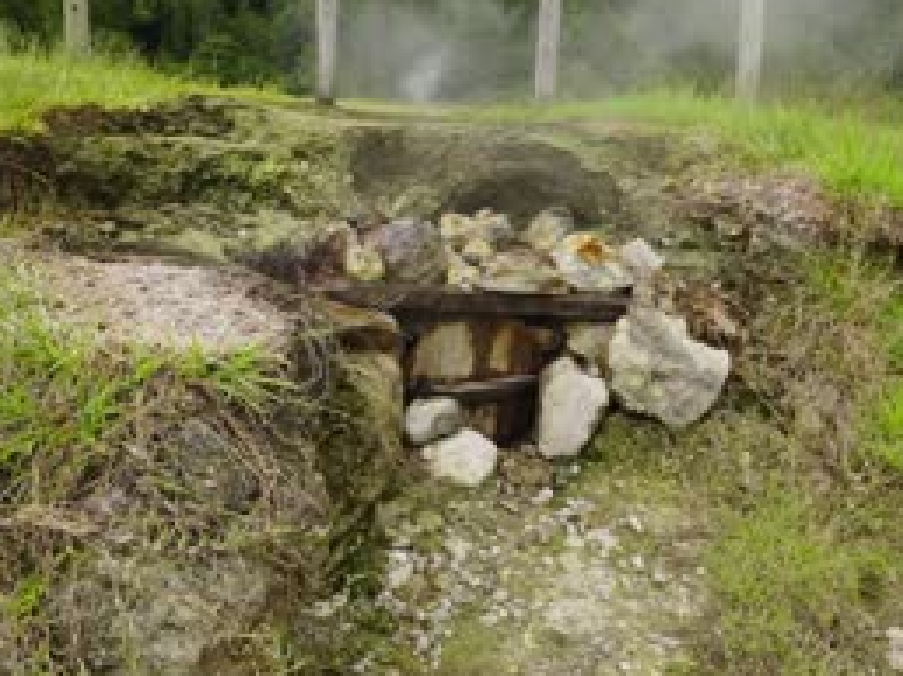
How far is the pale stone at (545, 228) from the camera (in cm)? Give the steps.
Endpoints: (527, 244), (570, 211)
Actual size ≈ 24.9 cm
Apparent size = √((570 − 527)² + (244 − 211)²) = 54 px
Focal length ≈ 860 px
Distance = focal length × actual size ÷ apparent size = 860 × 24.9 ÷ 54 = 396.6 cm
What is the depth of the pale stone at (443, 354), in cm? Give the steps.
Endpoints: (412, 353), (476, 353)
Actual size ≈ 24.1 cm
Apparent size = 476 − 412 = 64 px
Distance = focal length × actual size ÷ apparent size = 860 × 24.1 ÷ 64 = 323.8 cm
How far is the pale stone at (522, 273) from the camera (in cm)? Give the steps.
Endpoints: (478, 283), (567, 287)
Actual size ≈ 35.7 cm
Apparent size = √((567 − 478)² + (287 − 283)²) = 89 px
Distance = focal length × actual size ÷ apparent size = 860 × 35.7 ÷ 89 = 345.0 cm
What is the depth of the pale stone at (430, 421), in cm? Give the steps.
Endpoints: (403, 421), (465, 421)
Actual size ≈ 22.8 cm
Apparent size = 465 − 403 = 62 px
Distance = focal length × actual size ÷ apparent size = 860 × 22.8 ÷ 62 = 316.3 cm
